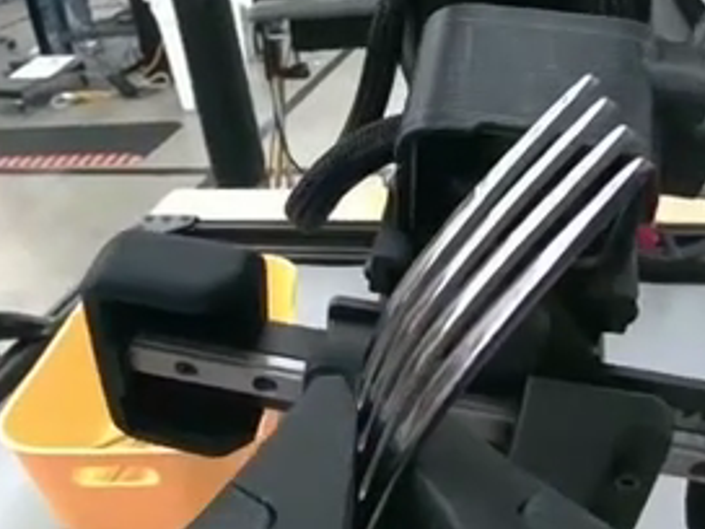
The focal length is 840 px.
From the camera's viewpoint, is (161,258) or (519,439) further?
(161,258)

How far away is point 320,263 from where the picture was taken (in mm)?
718

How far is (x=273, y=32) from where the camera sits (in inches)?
42.60

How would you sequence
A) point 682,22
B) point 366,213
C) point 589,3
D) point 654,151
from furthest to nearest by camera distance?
1. point 682,22
2. point 366,213
3. point 589,3
4. point 654,151

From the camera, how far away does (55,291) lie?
8.242 ft

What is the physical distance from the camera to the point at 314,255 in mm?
724

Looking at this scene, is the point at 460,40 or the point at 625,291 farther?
the point at 625,291

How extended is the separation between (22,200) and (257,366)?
3265 millimetres

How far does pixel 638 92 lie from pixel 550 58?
17 millimetres

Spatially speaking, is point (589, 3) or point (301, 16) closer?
point (589, 3)

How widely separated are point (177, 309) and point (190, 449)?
0.052m

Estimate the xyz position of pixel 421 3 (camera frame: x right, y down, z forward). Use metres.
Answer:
(0.017, -0.068, 0.222)

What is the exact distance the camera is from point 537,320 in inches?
7.34

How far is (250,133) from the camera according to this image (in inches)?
78.77

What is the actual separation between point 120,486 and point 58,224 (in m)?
2.734

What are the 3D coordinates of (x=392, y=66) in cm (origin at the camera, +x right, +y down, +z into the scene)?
(1.1, -5.6, 24.1)

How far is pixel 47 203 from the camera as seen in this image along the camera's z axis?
123.27 inches

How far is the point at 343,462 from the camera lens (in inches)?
3.12

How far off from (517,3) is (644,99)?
7.4 cm

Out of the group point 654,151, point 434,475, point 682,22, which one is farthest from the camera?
point 682,22

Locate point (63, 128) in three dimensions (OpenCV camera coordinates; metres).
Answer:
(-1.384, -0.650, 3.911)

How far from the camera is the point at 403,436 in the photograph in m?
0.087

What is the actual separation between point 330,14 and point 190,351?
2.892 ft
